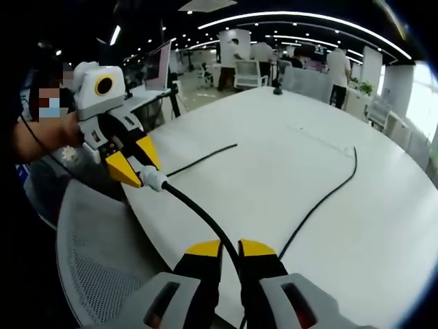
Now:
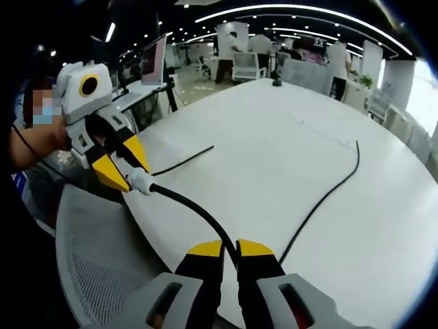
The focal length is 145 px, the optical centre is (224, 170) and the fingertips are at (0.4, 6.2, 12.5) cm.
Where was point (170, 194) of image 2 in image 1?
[176, 193]
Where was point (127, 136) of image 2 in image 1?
[140, 135]
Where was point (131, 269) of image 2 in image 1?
[131, 268]
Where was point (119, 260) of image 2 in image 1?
[120, 258]
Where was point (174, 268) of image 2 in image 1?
[173, 267]
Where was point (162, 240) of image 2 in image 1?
[164, 239]
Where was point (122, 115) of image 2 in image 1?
[133, 116]
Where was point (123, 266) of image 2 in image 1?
[124, 265]
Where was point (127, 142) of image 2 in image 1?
[140, 141]
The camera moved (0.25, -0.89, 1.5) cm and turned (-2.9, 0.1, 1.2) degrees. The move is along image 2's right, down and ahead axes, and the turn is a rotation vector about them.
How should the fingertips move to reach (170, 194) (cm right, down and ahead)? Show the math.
Same point in image 1: (176, 193)
Lens distortion: too large to triangulate
Estimated depth ≈ 11.2 cm
Right of the camera ≈ -4.5 cm
Down from the camera ≈ 2.0 cm
Offset = (right, down, depth) - fingertips = (-4.5, 2.0, 11.2) - (0.4, 6.2, 12.5) = (-4.9, -4.2, -1.3) cm
If I closed now, would that point be between the fingertips? no
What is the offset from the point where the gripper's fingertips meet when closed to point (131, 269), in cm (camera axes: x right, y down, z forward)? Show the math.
Same point in image 1: (131, 268)
Lens distortion: too large to triangulate
Estimated depth ≈ 17.0 cm
Right of the camera ≈ -16.6 cm
Down from the camera ≈ 17.7 cm
Offset = (right, down, depth) - fingertips = (-16.6, 17.7, 17.0) - (0.4, 6.2, 12.5) = (-17.0, 11.5, 4.5) cm
If I closed now, would that point be between the fingertips? no
